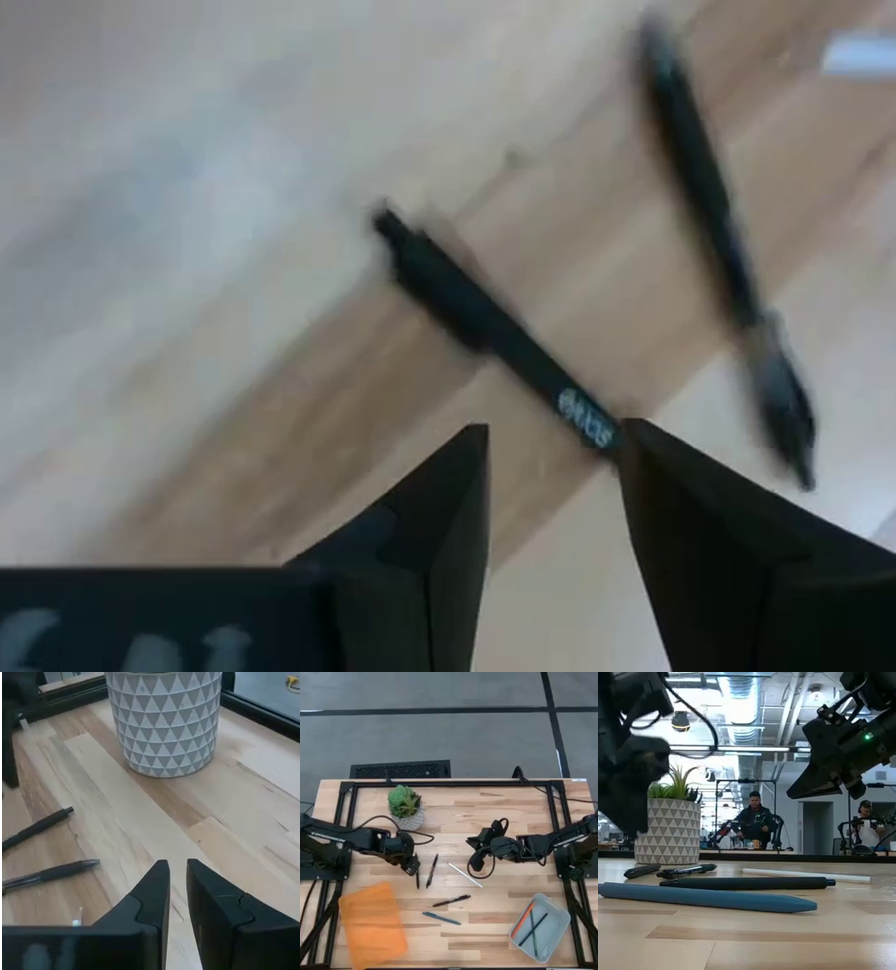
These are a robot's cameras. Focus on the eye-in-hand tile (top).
The side offset from the fingertips to the black pen at x=503, y=337 works out to 0.9 cm to the left.
